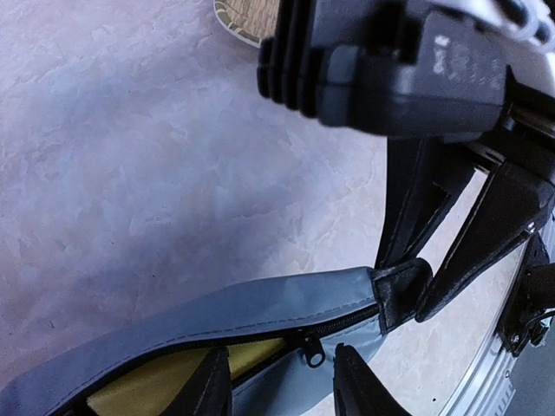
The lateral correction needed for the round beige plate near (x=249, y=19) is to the left.
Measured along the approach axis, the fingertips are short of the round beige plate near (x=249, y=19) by 0.259 meters.
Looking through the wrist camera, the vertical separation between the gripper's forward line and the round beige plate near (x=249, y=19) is 0.140 meters up.
